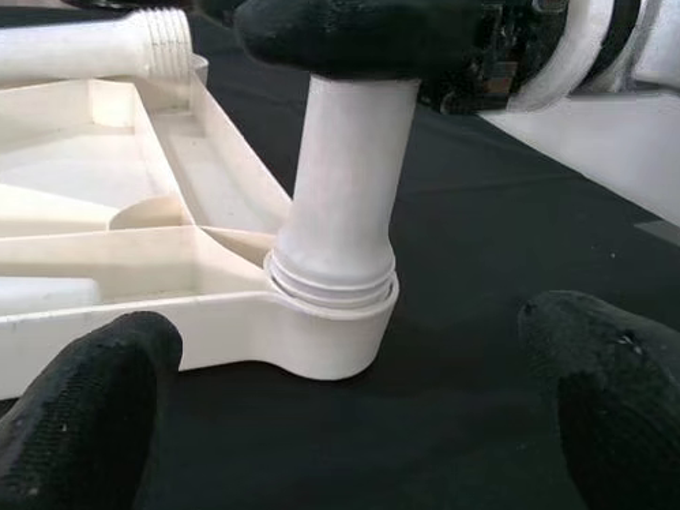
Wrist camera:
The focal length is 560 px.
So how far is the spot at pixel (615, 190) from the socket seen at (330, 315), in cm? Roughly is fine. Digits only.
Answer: 37
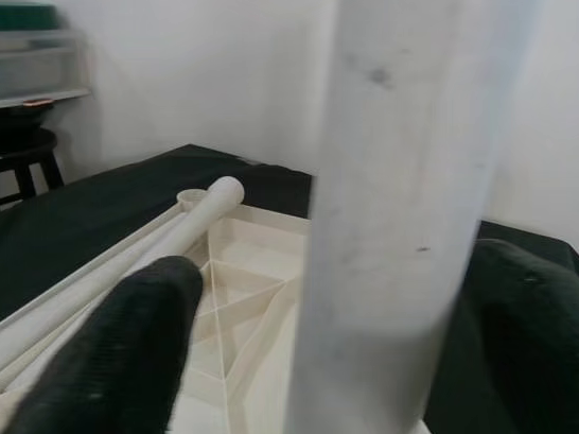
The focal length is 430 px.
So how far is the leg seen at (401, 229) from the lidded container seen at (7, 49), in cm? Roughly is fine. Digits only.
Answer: 101
